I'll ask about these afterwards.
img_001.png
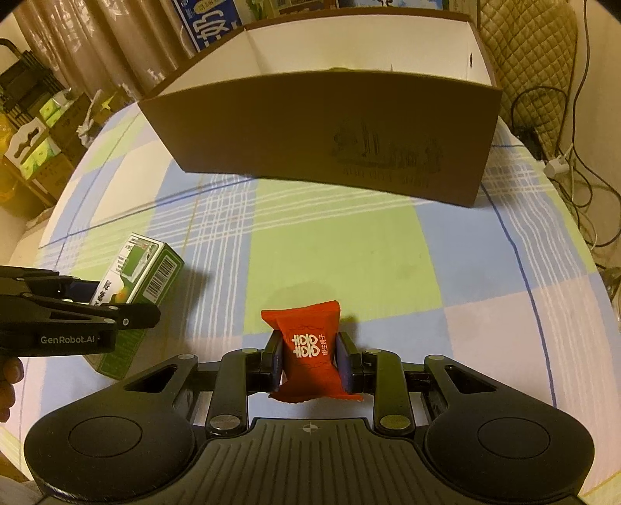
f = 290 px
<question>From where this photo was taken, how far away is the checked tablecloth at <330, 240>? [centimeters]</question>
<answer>~24.0 cm</answer>
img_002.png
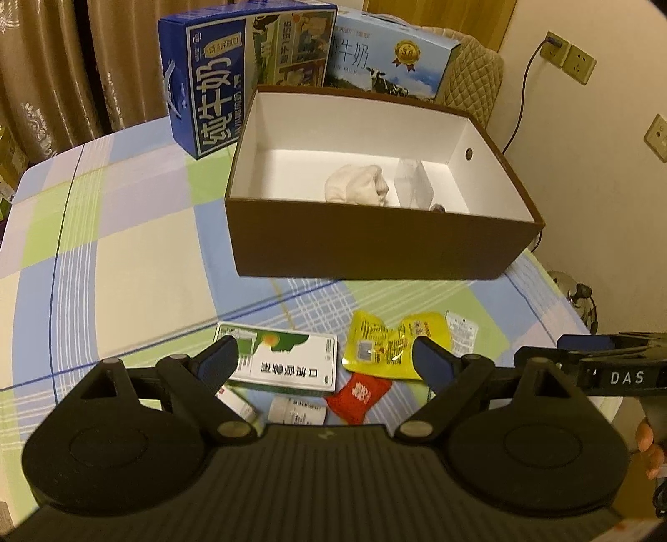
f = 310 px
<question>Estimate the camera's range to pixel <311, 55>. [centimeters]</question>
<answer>~44.7 cm</answer>
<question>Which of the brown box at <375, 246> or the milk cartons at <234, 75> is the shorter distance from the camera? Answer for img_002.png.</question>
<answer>the brown box</answer>
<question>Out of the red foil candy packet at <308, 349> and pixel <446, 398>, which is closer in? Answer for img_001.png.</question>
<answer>pixel <446, 398></answer>
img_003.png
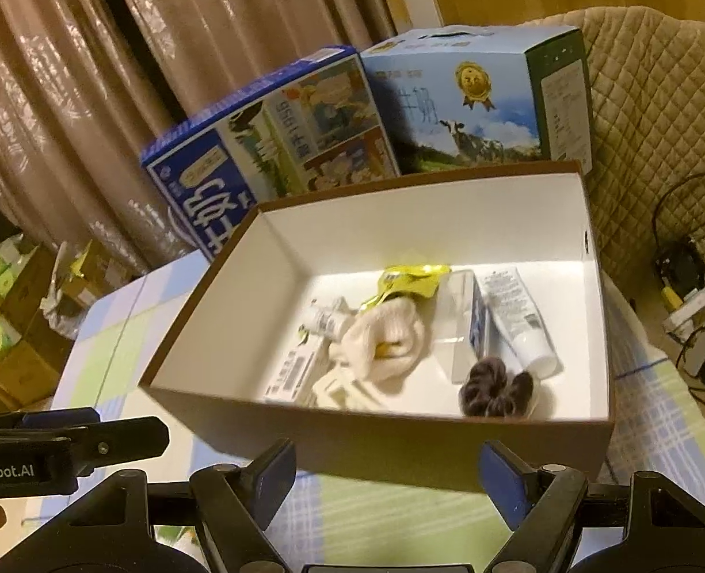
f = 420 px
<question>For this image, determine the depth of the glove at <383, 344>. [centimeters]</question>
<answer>~37.1 cm</answer>
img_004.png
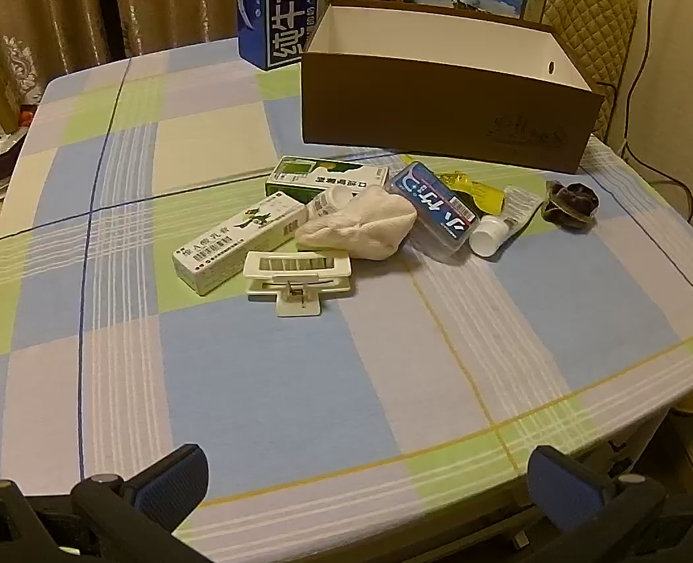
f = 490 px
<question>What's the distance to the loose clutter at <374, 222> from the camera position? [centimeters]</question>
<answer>~39.3 cm</answer>
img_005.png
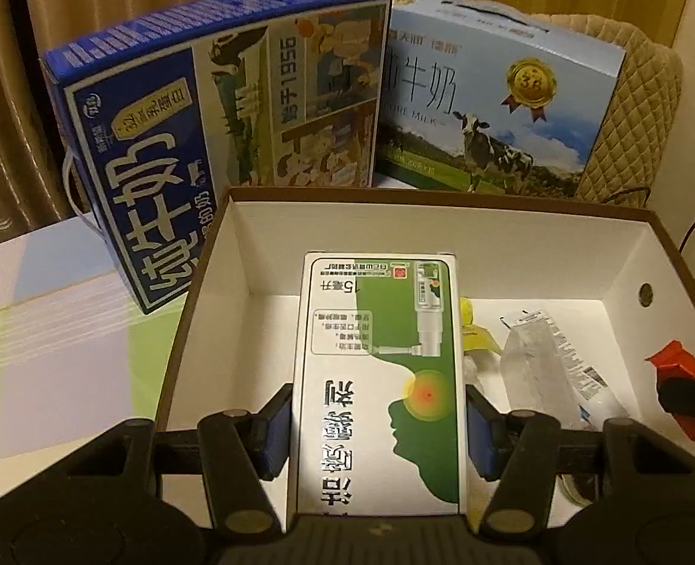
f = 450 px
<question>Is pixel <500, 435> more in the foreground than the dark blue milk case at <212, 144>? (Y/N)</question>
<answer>Y</answer>
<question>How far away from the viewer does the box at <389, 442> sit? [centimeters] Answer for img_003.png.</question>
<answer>~23.9 cm</answer>
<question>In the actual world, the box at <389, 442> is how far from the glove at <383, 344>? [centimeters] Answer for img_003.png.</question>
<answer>~13.8 cm</answer>
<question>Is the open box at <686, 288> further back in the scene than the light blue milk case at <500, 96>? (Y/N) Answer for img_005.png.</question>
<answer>N</answer>
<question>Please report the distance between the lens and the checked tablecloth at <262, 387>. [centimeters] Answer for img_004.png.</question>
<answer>~34.7 cm</answer>
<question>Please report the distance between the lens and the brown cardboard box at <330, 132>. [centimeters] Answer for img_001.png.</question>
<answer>~21.1 cm</answer>
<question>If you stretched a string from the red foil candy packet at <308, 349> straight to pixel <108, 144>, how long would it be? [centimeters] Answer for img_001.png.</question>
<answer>~66.2 cm</answer>
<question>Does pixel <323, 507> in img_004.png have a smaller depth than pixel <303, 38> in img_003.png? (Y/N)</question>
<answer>Y</answer>
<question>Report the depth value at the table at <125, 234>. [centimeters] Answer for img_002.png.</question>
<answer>~34.9 cm</answer>
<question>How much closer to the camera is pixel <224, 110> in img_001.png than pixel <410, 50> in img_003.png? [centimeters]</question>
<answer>23.4 cm</answer>
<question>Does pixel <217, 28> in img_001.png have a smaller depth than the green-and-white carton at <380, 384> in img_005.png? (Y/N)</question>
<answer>N</answer>
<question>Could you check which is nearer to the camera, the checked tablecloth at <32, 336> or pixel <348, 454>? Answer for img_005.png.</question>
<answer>pixel <348, 454></answer>
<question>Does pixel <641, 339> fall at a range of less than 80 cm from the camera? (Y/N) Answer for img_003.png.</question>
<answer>Y</answer>
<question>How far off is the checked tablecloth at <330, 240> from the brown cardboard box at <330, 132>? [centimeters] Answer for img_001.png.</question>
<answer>~8.8 cm</answer>
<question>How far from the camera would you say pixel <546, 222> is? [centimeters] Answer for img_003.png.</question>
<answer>~37.5 cm</answer>
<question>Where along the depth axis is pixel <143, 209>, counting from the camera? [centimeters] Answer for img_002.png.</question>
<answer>~37.6 cm</answer>
